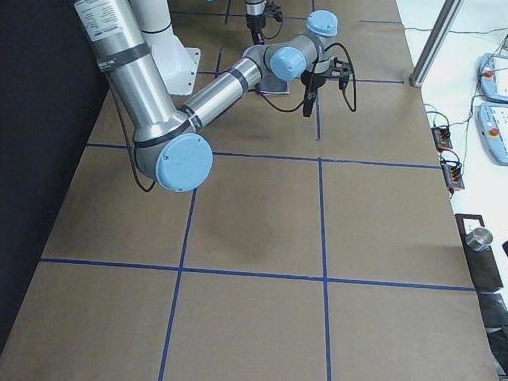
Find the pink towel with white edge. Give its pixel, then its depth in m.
(269, 83), 1.428 m
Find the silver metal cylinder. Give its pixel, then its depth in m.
(481, 238), 1.094 m
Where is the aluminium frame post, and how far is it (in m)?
(421, 69), 1.378 m
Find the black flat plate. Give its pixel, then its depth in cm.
(484, 273), 105.4 cm
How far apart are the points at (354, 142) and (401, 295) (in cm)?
52.0
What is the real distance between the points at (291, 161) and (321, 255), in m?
0.334
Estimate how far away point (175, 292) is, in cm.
98.4
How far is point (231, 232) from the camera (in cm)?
108.7
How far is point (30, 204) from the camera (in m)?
1.132
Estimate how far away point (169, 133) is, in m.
0.675
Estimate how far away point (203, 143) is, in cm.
70.8
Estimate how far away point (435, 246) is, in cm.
106.0
